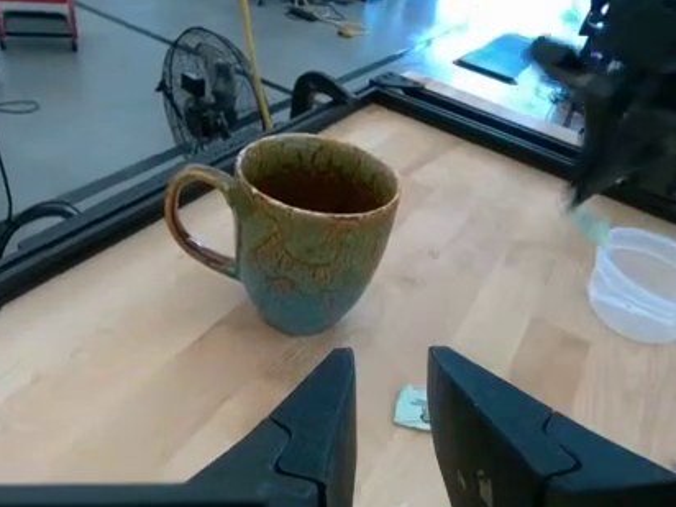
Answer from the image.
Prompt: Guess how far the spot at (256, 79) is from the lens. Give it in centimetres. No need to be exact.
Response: 130 centimetres

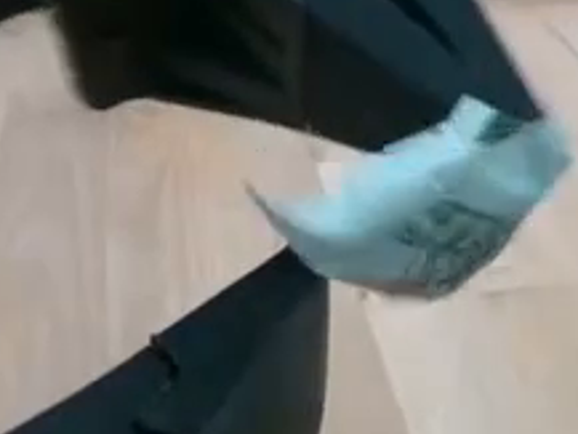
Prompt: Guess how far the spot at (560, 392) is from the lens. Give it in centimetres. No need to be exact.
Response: 30 centimetres

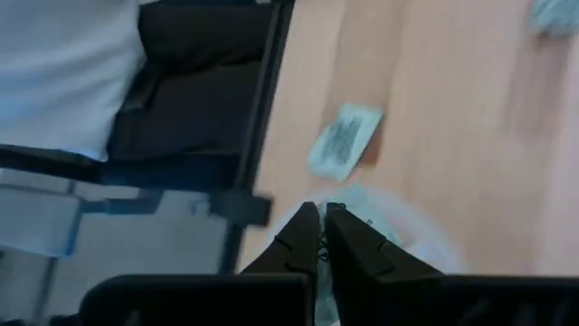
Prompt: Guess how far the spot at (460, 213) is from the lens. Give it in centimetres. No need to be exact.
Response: 17 centimetres

